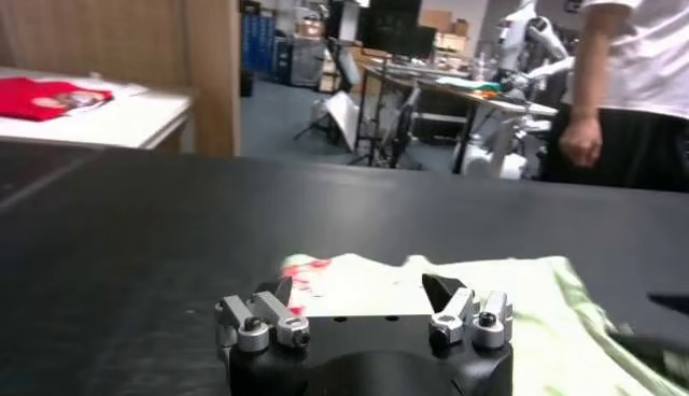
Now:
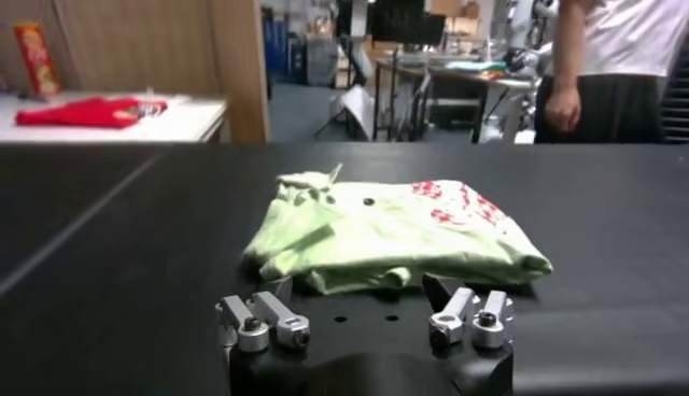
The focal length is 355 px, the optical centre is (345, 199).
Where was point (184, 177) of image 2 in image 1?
[99, 201]
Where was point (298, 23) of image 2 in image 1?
[286, 21]
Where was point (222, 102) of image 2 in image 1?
[186, 97]
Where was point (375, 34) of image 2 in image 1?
[364, 41]
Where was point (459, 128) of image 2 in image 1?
[442, 144]
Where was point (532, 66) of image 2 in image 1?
[521, 89]
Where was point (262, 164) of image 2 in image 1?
[214, 187]
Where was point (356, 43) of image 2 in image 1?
[345, 48]
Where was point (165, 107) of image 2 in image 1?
[110, 97]
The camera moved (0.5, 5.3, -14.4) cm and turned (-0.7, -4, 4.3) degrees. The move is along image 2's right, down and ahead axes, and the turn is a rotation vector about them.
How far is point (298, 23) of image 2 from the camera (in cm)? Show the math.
Same point in image 1: (286, 21)
Lens distortion: small
Corrected for the turn = (286, 21) rotated by (0.7, 4, -4.3) degrees = (298, 21)
Shift in y = 21 − 23 = -2 px, too small to triangulate
Depth ≈ 651.9 cm
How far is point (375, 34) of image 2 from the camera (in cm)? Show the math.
Same point in image 1: (364, 41)
Lens distortion: small
Corrected for the turn = (364, 41) rotated by (0.7, 4, -4.3) degrees = (377, 33)
Shift in x = 377 − 375 = 2 px, too small to triangulate
Depth ≈ 225.8 cm
